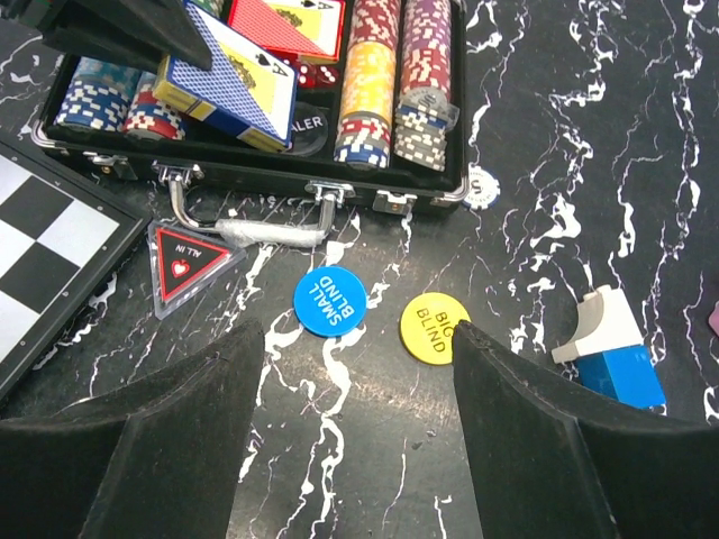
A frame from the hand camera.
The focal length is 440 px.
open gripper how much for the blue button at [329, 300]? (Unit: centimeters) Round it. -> I'd put it at 5 centimeters.
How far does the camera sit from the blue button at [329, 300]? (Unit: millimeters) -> Roughly 302 millimeters.
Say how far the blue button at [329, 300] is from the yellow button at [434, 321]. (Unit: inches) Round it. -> approx 3 inches
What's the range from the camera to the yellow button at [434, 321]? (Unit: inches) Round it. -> Around 12 inches.
